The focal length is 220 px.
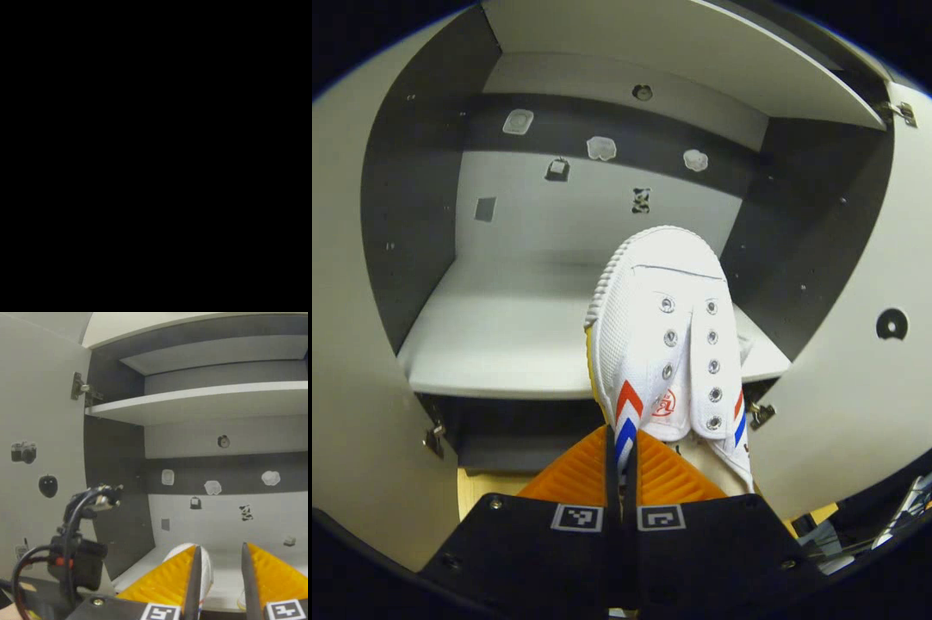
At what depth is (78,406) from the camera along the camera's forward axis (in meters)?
0.42

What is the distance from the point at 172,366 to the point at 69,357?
1.079ft

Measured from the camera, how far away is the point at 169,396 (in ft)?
1.22

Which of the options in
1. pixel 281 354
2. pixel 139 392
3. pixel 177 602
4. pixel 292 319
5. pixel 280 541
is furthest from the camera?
pixel 139 392

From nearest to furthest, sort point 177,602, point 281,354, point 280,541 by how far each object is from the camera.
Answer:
1. point 177,602
2. point 281,354
3. point 280,541

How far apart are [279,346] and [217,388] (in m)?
0.27

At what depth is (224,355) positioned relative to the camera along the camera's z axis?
0.49m

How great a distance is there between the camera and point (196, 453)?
640mm

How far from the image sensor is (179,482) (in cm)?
66.3

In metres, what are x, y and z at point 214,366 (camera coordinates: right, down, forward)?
(0.168, -0.342, 0.578)

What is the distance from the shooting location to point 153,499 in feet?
2.30

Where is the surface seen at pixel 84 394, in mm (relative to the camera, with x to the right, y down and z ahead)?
(-159, -167, 434)

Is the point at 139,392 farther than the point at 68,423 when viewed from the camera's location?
Yes

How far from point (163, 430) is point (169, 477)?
0.17 meters

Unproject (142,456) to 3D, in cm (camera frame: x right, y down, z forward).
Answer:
(-3.6, -3.4, 69.1)

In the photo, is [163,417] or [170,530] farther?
[170,530]

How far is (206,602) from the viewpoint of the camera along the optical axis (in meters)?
0.36

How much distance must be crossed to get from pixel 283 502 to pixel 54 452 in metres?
0.58

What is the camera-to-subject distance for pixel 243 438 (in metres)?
0.58

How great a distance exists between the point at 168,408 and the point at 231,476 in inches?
11.81

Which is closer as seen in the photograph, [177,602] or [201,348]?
[177,602]

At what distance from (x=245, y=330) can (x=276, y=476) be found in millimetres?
442

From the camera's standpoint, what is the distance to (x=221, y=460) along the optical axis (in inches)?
23.89
